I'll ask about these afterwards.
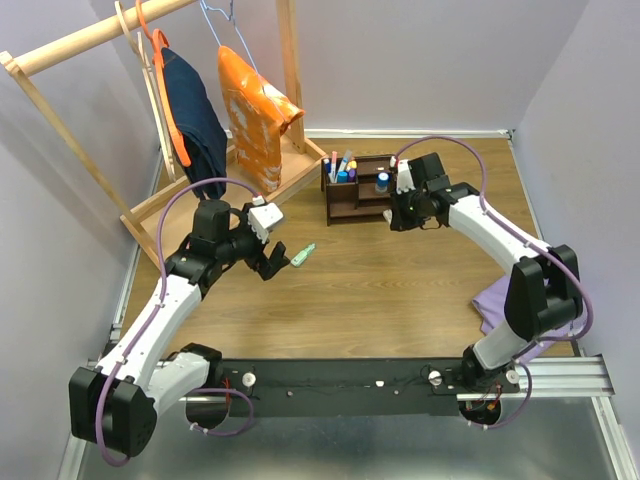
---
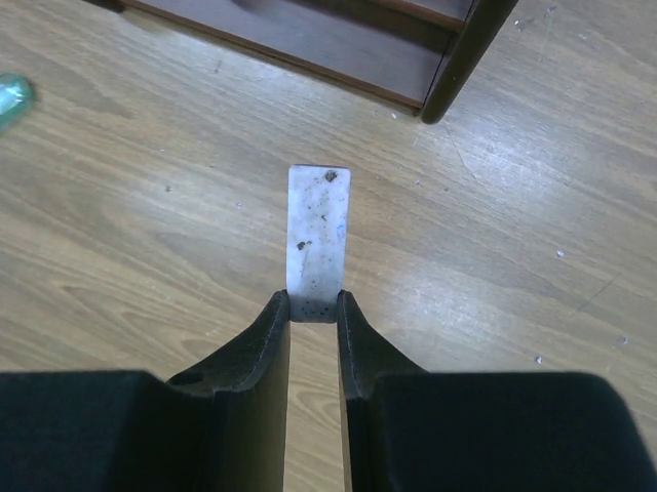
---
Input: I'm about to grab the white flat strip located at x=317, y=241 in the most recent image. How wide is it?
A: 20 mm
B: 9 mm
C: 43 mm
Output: A
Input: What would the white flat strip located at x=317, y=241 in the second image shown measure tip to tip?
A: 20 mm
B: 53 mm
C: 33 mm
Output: B
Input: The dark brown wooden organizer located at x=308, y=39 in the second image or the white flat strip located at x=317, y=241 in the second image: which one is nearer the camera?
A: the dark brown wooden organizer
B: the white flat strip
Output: B
